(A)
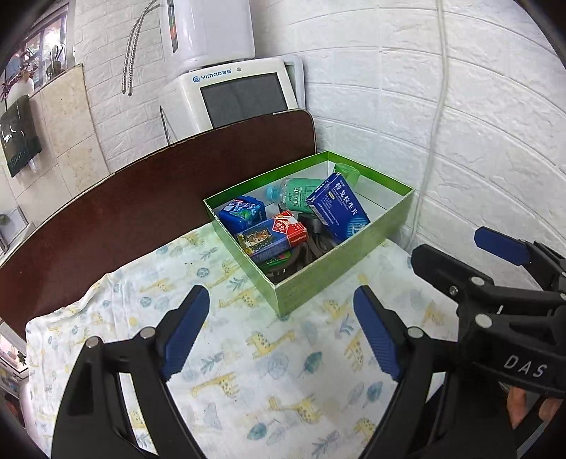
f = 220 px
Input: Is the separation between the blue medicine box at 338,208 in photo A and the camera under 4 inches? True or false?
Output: false
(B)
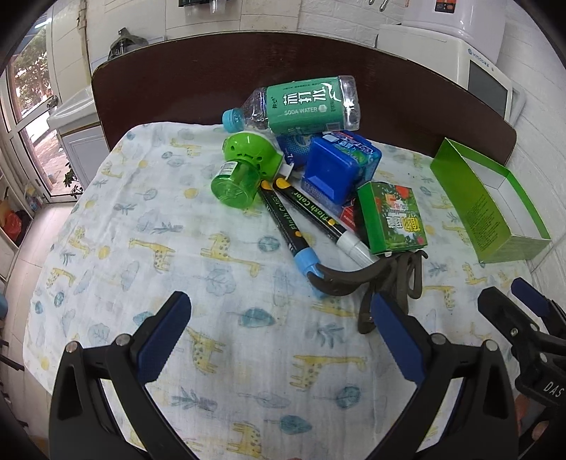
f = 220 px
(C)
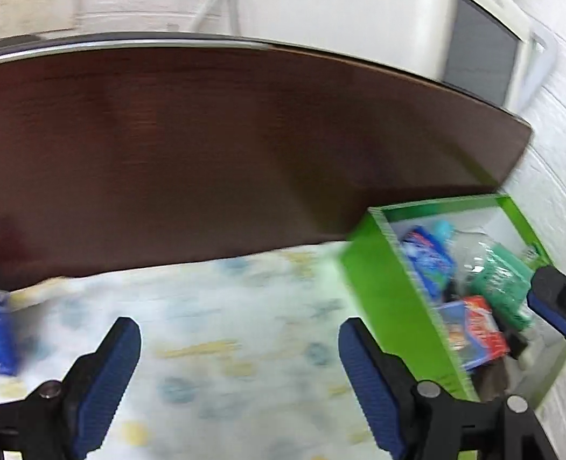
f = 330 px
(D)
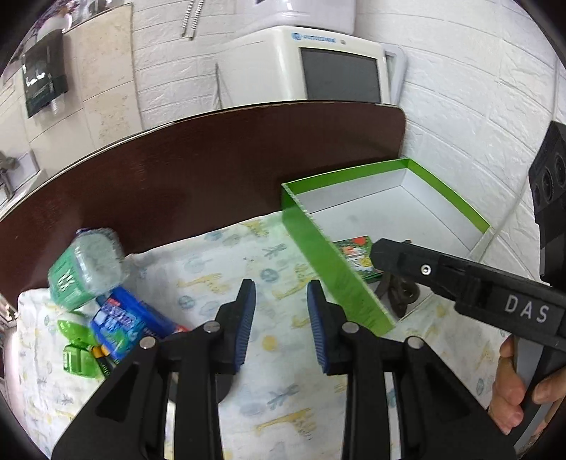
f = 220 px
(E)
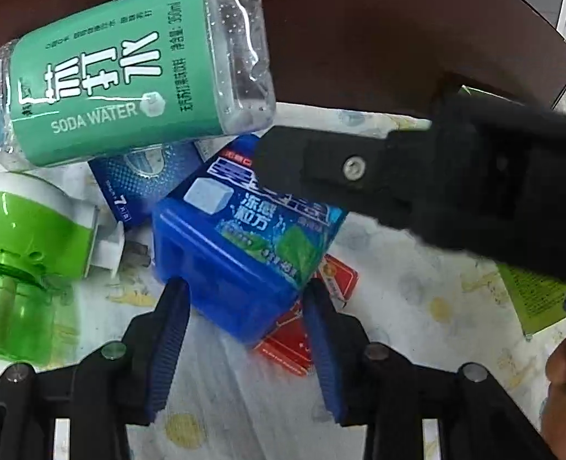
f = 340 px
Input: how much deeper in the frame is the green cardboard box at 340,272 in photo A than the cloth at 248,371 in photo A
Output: 3.0 inches
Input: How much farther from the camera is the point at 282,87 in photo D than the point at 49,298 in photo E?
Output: 4.2 inches
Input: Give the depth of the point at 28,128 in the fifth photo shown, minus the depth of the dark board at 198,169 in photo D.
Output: -4.6 inches
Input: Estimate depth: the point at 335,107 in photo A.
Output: 13.9 inches
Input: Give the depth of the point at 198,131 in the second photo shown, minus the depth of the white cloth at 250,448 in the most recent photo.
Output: 6.1 inches
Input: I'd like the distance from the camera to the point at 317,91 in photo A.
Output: 14.0 inches
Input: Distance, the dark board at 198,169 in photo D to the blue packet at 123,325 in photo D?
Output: 6.4 inches
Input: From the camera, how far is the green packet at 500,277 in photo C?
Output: 9.8 inches
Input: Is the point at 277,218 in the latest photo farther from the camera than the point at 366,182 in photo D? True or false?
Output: false
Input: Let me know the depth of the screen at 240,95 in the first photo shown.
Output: 12.8 inches
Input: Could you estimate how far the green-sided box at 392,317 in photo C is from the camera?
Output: 9.4 inches
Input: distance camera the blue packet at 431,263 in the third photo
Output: 9.8 inches
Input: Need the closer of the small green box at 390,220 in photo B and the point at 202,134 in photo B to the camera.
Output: the small green box at 390,220 in photo B
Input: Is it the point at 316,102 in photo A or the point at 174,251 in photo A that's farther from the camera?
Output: the point at 316,102 in photo A
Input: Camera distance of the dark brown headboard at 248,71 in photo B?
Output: 9.1 inches
